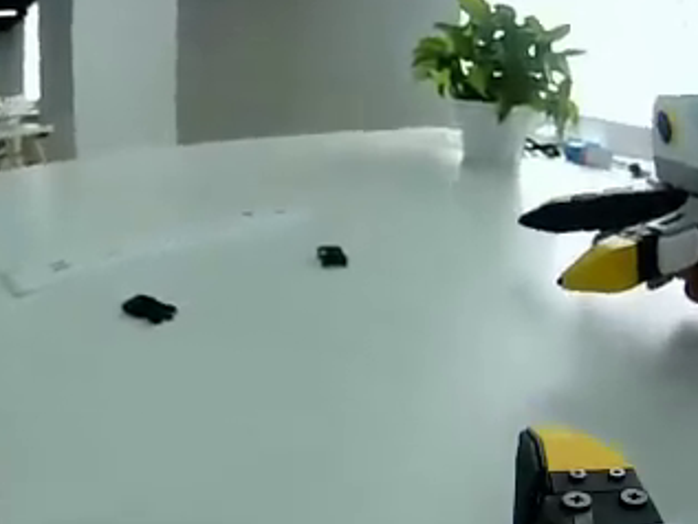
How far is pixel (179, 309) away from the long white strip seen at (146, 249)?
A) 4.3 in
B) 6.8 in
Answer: A
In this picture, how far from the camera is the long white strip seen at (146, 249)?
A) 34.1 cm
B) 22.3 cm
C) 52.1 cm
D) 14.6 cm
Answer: A
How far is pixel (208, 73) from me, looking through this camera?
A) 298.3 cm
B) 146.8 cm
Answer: A
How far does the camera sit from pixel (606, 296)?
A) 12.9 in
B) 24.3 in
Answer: A
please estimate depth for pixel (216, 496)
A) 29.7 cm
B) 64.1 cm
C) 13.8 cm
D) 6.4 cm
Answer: C
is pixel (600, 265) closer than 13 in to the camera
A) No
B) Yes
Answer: B
